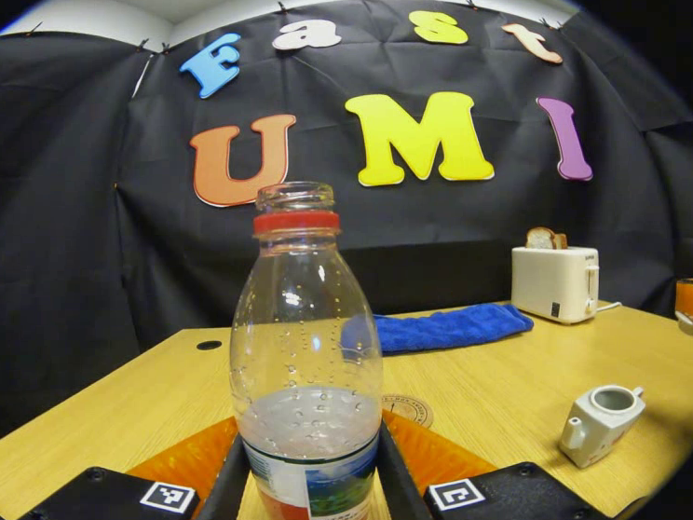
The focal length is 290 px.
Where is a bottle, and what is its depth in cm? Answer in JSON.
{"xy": [304, 326], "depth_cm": 8.9}
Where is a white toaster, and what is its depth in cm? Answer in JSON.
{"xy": [556, 275], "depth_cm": 40.1}
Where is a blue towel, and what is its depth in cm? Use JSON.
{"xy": [478, 323], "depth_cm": 42.7}
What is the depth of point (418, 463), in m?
0.086
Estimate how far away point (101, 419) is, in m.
0.240
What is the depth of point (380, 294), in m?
0.620
